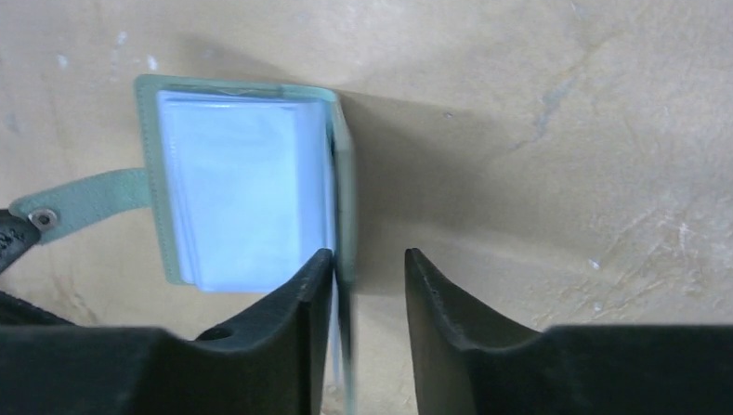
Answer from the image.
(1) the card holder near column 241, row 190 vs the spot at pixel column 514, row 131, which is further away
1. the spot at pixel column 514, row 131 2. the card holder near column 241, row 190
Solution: 2. the card holder near column 241, row 190
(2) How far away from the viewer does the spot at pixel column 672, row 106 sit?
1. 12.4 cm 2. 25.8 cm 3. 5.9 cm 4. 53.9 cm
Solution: 1. 12.4 cm
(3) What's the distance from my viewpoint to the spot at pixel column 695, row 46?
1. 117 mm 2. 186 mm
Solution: 1. 117 mm
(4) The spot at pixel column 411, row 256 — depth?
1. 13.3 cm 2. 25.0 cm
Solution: 1. 13.3 cm
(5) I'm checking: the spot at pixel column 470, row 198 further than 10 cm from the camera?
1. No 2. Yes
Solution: 2. Yes
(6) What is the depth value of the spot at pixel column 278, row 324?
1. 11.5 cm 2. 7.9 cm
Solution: 2. 7.9 cm
